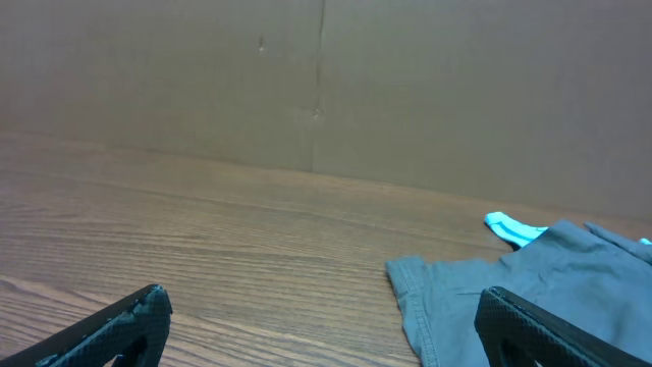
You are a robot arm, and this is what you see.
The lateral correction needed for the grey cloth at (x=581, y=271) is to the right.
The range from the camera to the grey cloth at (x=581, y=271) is 37cm.
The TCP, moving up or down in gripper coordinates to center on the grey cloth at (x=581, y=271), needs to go 17cm down.
